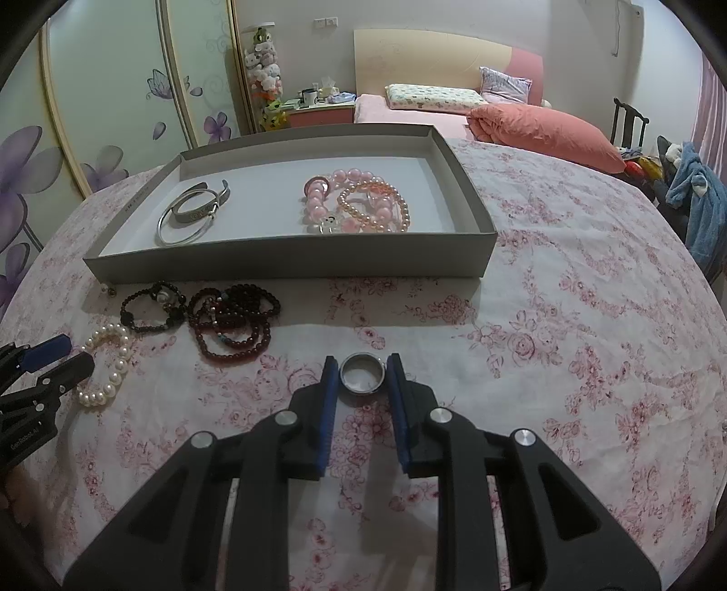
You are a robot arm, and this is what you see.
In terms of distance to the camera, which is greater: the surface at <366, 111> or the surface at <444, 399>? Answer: The surface at <366, 111>.
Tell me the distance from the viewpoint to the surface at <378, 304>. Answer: 15 cm.
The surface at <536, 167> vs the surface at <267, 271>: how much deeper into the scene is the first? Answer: 12 cm.
